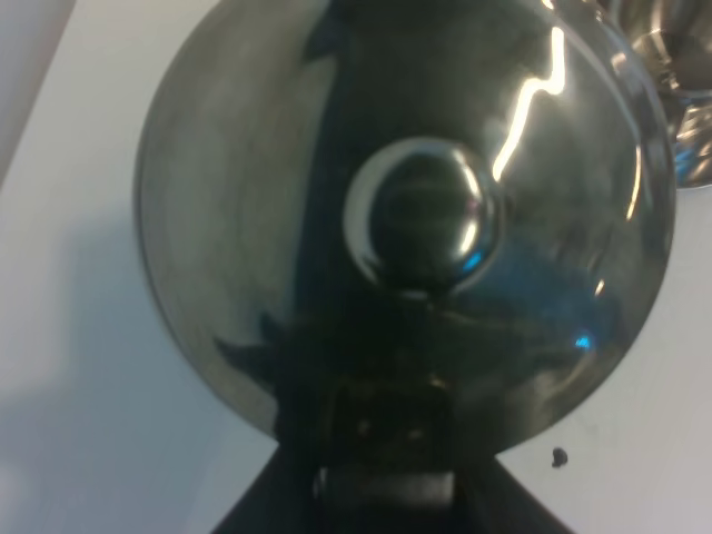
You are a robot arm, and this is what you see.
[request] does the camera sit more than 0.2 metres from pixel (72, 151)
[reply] Yes.
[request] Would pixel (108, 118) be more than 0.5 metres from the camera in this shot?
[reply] No.
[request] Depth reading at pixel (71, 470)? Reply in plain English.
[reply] The camera is separated from pixel (71, 470) by 0.331 metres.
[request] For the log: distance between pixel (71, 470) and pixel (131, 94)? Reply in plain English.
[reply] The segment joining pixel (71, 470) and pixel (131, 94) has a length of 0.193 metres.
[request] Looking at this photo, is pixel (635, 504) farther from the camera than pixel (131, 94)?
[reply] No.
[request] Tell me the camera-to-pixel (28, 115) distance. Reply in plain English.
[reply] Pixel (28, 115) is at a depth of 0.378 metres.
